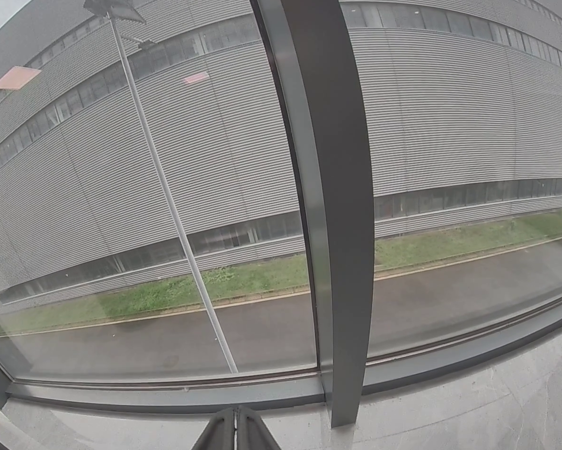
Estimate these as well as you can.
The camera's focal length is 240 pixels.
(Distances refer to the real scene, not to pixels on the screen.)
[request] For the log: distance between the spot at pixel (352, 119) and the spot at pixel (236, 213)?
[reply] 28.2 centimetres.
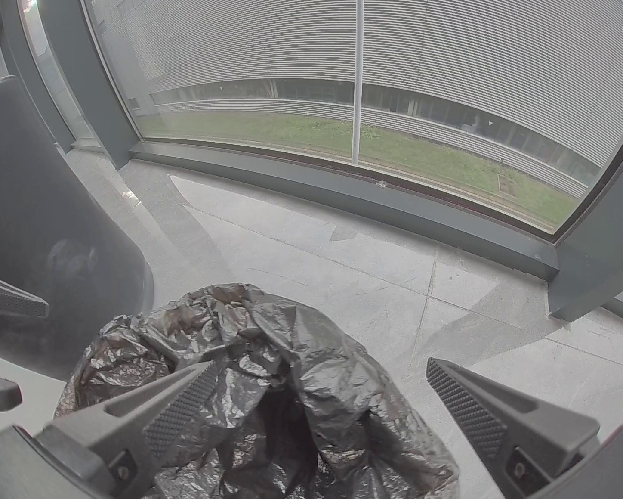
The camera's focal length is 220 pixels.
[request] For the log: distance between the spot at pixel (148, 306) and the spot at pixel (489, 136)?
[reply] 68.1 centimetres.
